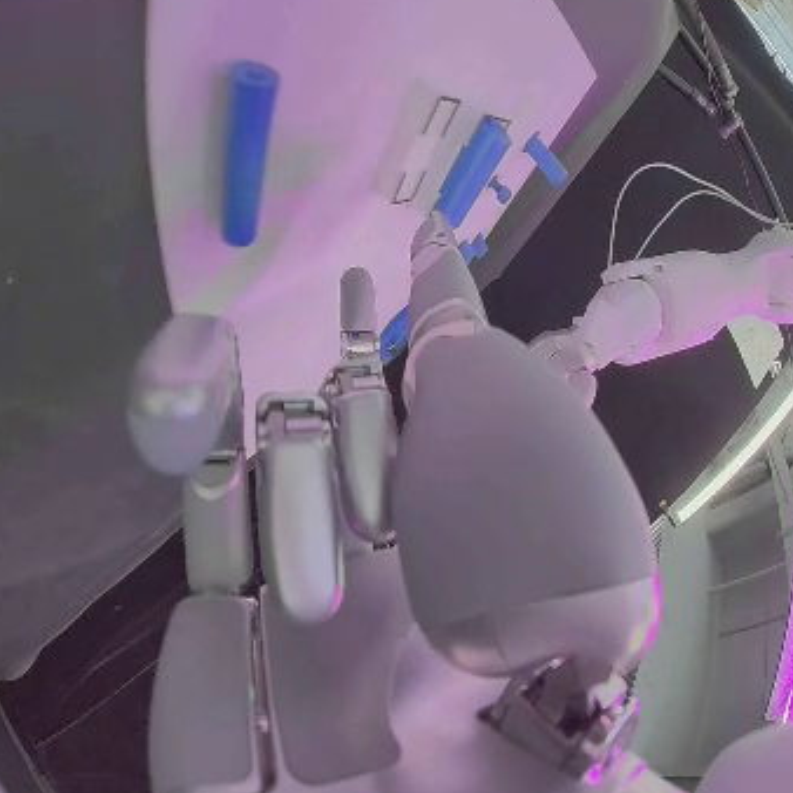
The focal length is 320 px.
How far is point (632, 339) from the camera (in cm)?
33.8
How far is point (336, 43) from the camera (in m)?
0.08
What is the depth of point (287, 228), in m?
0.13
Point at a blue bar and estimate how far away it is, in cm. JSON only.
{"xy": [252, 83], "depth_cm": 6.3}
